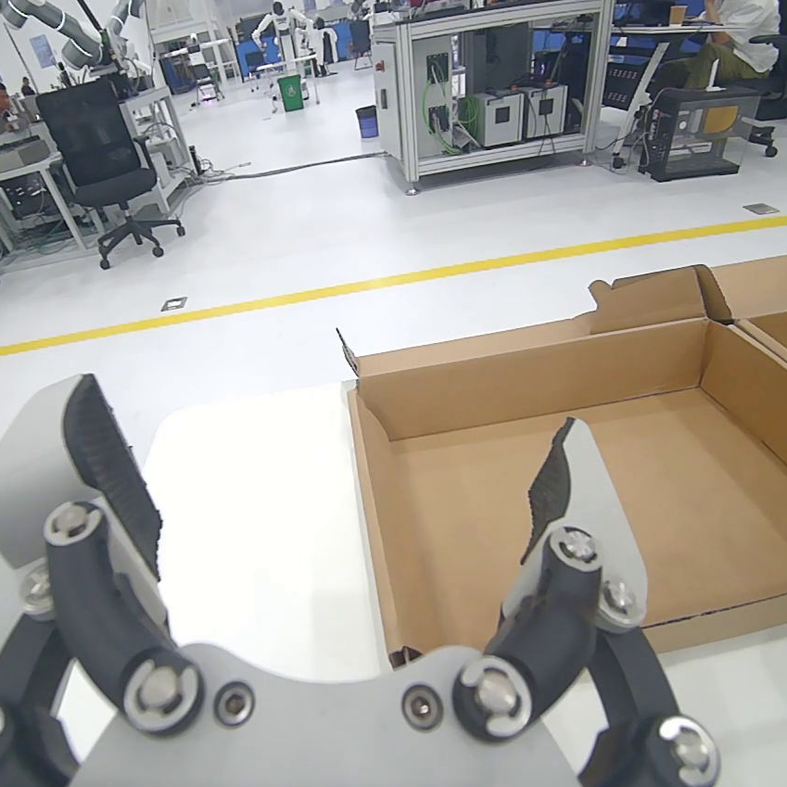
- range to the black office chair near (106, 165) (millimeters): 2755
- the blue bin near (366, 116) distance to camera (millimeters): 3949
